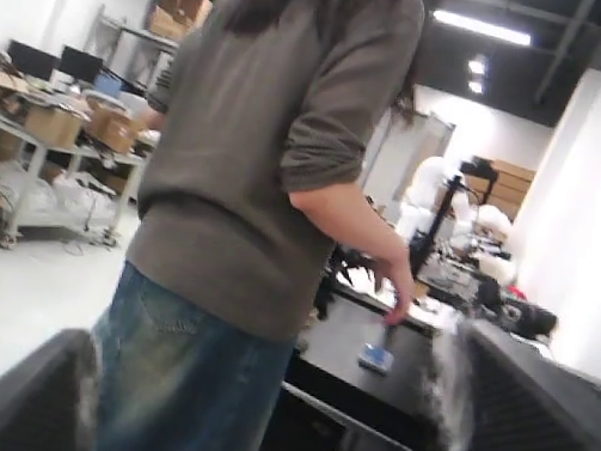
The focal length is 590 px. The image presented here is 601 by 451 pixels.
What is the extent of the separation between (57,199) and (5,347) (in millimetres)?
1471

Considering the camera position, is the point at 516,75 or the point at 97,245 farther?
the point at 516,75

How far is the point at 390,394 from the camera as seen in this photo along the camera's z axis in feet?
4.43

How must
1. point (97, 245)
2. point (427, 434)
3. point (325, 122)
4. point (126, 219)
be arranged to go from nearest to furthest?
point (325, 122) < point (427, 434) < point (97, 245) < point (126, 219)

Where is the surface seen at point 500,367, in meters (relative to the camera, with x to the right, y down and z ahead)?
(0.032, 0.023, 0.097)

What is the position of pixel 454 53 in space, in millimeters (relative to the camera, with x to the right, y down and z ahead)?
(1510, -1692, 5796)

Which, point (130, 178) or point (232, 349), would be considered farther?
point (130, 178)

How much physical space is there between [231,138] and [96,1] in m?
5.74

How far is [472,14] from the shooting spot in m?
4.96

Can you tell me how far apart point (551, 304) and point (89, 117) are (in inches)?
104.29

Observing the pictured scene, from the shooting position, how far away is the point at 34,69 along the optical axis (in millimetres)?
5193

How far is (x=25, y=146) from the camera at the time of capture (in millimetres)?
3365

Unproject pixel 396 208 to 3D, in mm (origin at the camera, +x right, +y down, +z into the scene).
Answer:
(490, -87, 3036)

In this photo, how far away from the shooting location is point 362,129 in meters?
0.86

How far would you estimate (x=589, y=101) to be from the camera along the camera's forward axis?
4464mm

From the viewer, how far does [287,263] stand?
955mm

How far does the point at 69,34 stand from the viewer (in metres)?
5.72

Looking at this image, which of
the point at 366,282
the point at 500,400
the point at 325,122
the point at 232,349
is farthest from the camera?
the point at 366,282

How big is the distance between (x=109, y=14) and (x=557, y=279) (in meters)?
5.16

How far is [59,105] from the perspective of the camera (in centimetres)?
313.9

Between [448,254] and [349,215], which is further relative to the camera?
[448,254]

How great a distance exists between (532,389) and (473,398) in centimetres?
1.0

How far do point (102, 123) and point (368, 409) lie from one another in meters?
2.91
